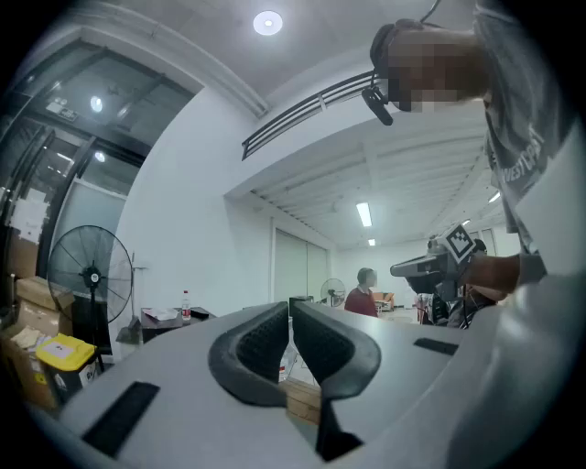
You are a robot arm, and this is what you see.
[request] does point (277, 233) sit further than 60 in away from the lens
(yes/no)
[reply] Yes
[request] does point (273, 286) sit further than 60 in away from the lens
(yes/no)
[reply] Yes
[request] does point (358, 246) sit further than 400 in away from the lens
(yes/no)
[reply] No
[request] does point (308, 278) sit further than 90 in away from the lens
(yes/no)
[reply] Yes
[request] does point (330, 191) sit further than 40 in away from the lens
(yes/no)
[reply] Yes
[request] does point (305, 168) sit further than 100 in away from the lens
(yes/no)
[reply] No
